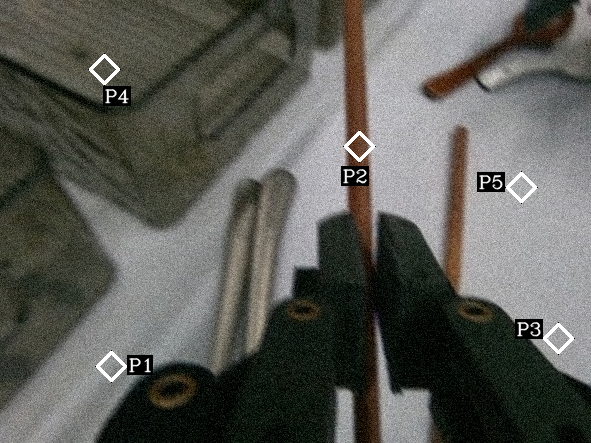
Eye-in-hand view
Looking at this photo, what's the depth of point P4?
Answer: ~26.1 cm
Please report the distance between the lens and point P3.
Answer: ~18.3 cm
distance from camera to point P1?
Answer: ~16.8 cm
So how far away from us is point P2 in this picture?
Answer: ~11.5 cm
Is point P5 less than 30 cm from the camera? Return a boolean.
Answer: True
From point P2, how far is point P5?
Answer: ~16.7 cm
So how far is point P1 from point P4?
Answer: ~18.6 cm
